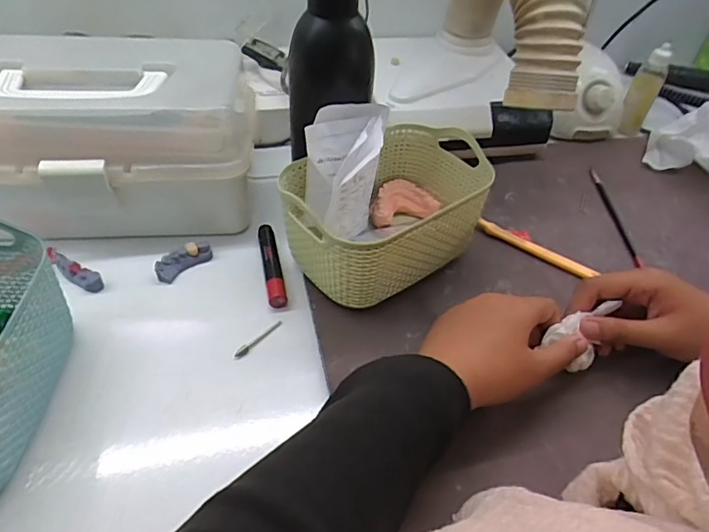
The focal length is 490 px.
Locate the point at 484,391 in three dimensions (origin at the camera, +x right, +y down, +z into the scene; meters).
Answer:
(0.080, 0.077, 0.305)

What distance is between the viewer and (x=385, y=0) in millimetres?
722

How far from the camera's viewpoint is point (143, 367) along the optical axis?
1.164 feet

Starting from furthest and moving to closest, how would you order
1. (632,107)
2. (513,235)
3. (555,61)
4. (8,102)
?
(632,107) > (513,235) > (555,61) > (8,102)

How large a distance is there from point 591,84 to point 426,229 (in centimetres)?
35.6

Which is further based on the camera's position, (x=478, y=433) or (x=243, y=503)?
(x=478, y=433)

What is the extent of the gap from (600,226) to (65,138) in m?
0.486

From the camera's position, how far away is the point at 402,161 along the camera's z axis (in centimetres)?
47.7

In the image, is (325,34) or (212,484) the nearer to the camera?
(212,484)

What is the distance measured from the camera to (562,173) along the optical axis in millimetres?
557

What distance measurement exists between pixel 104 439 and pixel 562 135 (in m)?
0.561

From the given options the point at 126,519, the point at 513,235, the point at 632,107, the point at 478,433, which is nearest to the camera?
the point at 126,519

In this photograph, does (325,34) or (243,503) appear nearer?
(243,503)

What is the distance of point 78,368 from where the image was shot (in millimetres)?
352

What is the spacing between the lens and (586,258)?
0.454 m

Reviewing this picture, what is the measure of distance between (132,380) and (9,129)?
0.214 meters

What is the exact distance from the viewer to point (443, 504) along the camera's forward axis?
29.7cm

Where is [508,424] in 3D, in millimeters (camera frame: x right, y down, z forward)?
(105, 109, 339)

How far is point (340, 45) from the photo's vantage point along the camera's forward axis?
0.389 metres

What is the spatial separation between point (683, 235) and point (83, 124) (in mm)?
539

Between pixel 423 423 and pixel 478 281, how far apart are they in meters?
0.186

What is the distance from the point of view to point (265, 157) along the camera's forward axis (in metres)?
0.551

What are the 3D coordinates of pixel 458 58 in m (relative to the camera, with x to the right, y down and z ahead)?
(0.121, -0.242, 0.577)
